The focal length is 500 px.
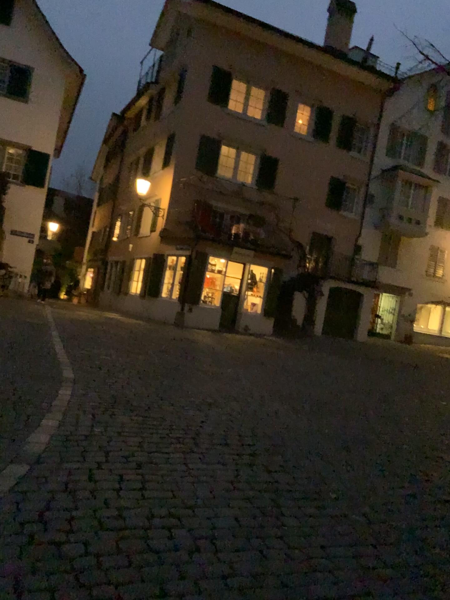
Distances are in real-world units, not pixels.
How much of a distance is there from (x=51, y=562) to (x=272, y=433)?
2.91 metres

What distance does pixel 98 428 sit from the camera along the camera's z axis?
4227 mm

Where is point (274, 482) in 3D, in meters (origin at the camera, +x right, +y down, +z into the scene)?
(0.37, 1.39, 3.66)

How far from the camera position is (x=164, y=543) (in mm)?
2578

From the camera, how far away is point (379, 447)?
487cm

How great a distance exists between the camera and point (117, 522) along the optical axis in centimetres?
271

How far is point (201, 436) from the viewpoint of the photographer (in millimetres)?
4508

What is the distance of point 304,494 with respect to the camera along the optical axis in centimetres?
352

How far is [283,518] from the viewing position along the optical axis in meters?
3.11

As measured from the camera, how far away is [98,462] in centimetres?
352

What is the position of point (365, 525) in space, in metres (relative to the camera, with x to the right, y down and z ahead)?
(0.90, 1.48, 3.18)

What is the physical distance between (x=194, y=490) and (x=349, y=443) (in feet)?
7.06

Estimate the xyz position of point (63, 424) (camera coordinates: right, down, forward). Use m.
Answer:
(-1.35, 1.10, 4.20)

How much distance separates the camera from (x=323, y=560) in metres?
2.69

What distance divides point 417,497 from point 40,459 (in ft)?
9.09
